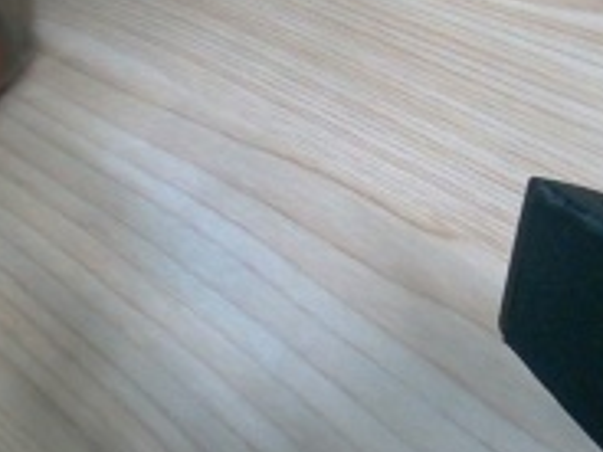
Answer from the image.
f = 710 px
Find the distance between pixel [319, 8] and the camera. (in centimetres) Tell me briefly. From the lens, pixel [319, 8] is about 20 centimetres away.
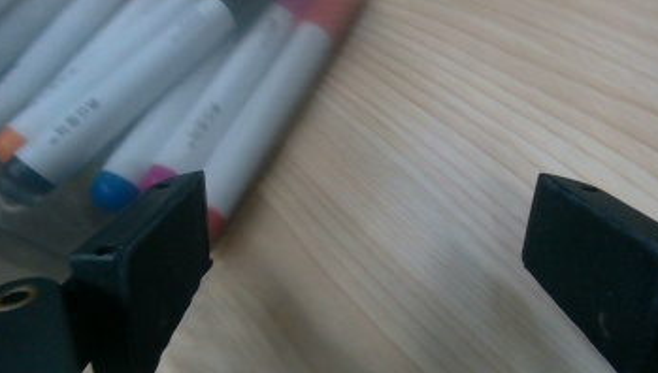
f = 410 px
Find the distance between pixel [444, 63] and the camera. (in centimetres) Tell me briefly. From the lens, pixel [444, 63] is about 16 centimetres away.
